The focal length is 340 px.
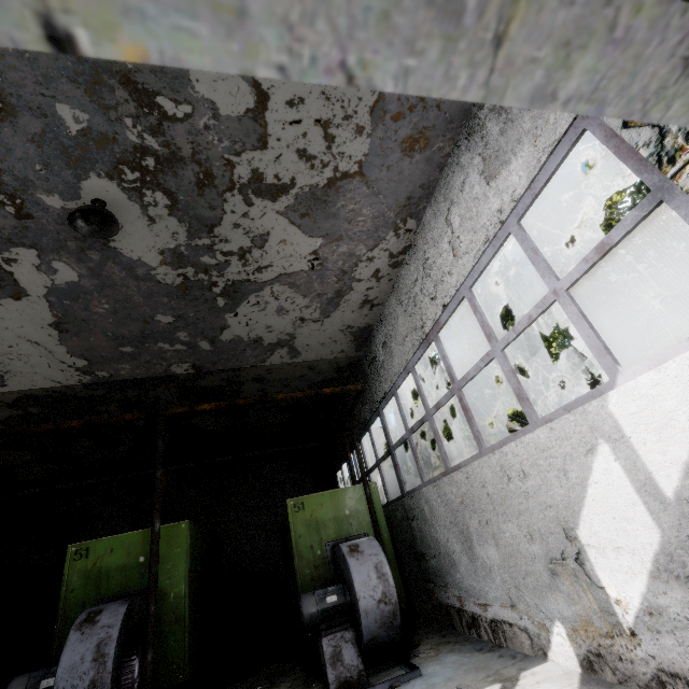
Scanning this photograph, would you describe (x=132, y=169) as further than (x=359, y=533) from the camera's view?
No

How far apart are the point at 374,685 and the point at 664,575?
421cm

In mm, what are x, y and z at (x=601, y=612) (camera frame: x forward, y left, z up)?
(3791, -2825, -2944)

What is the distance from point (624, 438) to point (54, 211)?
25.4 ft

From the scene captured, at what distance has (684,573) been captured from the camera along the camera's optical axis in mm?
3002

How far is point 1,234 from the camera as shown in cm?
514

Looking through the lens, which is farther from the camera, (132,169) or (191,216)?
(191,216)

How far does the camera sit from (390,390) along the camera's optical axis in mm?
9109

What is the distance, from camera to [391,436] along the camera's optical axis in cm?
952

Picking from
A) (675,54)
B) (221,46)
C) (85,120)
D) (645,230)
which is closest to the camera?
(221,46)

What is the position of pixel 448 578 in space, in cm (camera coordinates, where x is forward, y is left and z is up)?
(696, -210, -473)

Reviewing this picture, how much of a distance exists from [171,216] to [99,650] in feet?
20.4

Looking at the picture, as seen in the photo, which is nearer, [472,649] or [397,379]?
[472,649]

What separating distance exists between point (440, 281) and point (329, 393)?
2.96 meters

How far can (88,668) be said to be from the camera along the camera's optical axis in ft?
14.7

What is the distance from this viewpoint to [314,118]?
15.6 ft

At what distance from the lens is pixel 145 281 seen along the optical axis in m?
6.51

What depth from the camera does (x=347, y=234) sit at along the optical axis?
661 cm

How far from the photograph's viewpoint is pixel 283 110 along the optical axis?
15.0ft

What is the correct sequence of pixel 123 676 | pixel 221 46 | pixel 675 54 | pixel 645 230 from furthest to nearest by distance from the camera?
pixel 645 230
pixel 123 676
pixel 675 54
pixel 221 46

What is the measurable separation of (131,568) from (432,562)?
5981 mm

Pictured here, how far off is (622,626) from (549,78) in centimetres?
527

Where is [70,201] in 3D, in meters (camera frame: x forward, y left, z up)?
(4.96, 3.95, 2.06)
